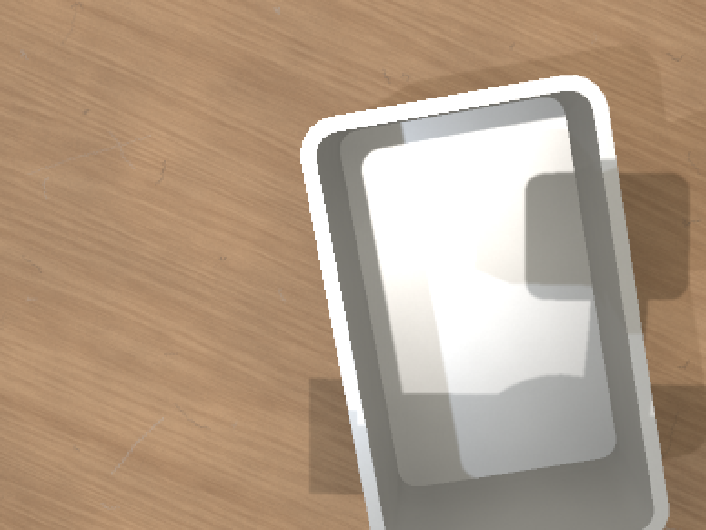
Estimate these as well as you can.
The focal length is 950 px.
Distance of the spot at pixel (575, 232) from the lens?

0.265 m

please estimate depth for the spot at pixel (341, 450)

0.284 m

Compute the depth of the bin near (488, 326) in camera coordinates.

0.271 m

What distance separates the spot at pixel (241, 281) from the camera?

0.280 m

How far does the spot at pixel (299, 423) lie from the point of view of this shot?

0.284 m

